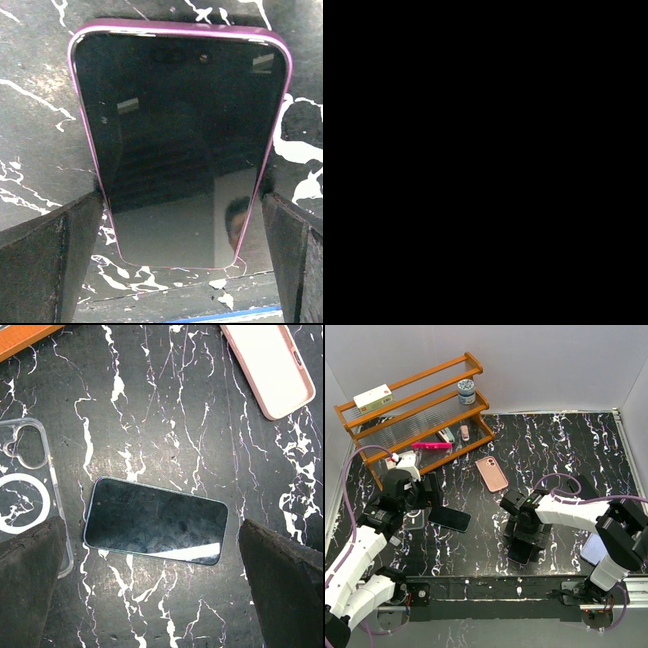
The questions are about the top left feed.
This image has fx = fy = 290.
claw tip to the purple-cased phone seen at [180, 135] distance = 1.8in.
